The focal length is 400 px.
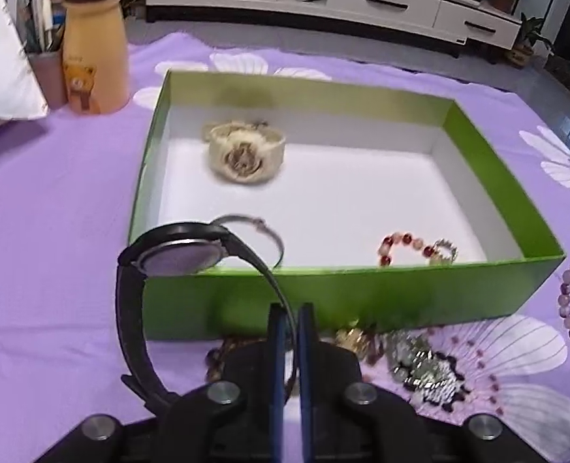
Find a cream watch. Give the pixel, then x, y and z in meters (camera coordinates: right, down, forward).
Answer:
(247,150), at (-0.030, -0.064, 0.314)

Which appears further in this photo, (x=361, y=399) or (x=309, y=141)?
(x=309, y=141)

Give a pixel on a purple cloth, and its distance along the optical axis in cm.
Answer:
(28, 255), 24.8 cm

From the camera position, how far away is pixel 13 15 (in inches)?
12.48

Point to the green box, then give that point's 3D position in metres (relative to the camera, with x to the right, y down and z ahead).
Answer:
(347, 301), at (0.034, 0.039, 0.218)

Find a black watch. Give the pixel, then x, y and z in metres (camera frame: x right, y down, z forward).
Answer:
[175, 255], at (-0.035, 0.008, 0.126)

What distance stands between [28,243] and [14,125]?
6.62 inches

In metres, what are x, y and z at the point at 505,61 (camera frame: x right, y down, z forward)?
(1.444, -1.092, 2.162)

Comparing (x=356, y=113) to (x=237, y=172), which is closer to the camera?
(x=237, y=172)

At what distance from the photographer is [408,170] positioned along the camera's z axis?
386 millimetres

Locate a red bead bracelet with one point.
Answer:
(410, 248)

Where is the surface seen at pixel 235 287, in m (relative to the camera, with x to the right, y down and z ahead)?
(-0.024, 0.027, 0.194)

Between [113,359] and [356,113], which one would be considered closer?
[113,359]

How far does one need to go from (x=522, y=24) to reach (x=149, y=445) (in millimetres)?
2851

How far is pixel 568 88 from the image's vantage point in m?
2.232

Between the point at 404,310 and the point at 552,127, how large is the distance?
2.017 m

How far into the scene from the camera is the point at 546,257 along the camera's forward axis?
224 millimetres

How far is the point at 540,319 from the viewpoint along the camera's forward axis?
285 mm

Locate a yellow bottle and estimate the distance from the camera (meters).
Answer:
(92, 53), 0.324 meters

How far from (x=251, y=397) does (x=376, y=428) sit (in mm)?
29

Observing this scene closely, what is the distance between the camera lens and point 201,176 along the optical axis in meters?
0.332

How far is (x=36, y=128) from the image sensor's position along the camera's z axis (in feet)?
1.112

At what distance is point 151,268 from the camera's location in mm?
129
